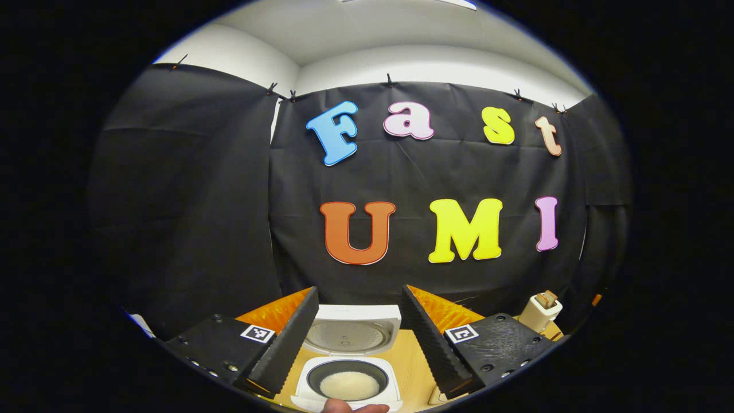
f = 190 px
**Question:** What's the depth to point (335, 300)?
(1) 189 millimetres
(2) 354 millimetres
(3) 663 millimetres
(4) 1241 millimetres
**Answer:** 3

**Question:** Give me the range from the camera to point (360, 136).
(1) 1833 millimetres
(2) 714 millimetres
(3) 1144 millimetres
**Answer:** 2

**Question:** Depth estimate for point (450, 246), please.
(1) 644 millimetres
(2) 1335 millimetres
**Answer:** 1

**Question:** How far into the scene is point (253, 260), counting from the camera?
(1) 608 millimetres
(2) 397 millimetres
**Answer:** 1

